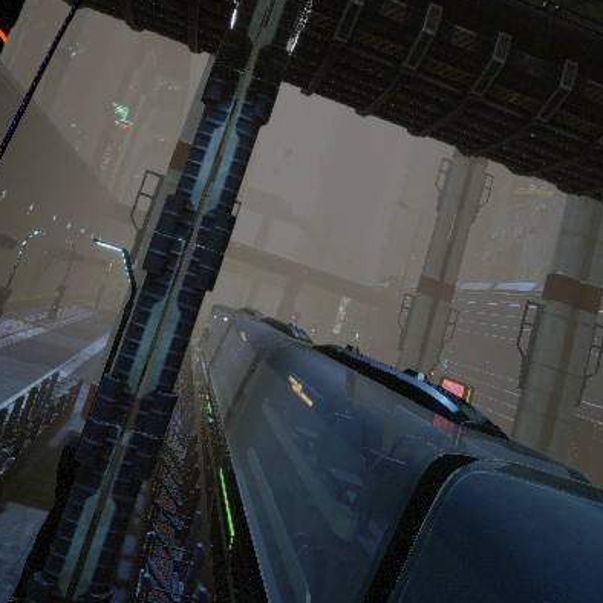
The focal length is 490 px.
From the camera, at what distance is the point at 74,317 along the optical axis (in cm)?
3852

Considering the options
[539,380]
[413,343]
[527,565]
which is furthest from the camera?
[413,343]

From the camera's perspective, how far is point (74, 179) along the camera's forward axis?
42.7 metres

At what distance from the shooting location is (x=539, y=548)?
4.55m

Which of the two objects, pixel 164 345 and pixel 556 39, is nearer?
pixel 164 345

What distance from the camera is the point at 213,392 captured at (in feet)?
60.0

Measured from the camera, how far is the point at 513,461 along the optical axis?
20.2 metres

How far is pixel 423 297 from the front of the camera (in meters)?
30.7

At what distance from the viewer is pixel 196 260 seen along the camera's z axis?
771 cm

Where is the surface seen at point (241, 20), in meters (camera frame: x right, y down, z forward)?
(-1.03, -4.79, 7.72)

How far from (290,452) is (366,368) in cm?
184

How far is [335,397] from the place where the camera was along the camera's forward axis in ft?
38.7

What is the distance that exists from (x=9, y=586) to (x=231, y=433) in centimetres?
528

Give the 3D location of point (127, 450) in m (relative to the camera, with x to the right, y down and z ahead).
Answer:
(-2.67, 2.22, 7.61)

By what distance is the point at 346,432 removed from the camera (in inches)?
300

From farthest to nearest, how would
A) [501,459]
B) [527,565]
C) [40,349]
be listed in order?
[501,459], [40,349], [527,565]

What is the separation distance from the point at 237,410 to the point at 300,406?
3763 mm

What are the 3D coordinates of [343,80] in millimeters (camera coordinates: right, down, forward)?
(819, -4426, 9340)

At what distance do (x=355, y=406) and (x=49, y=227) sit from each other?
131ft

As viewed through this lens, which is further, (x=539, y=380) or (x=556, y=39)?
(x=539, y=380)

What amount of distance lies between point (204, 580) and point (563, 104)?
492 inches

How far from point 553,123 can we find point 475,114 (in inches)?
54.4

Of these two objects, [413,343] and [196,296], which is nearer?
[196,296]
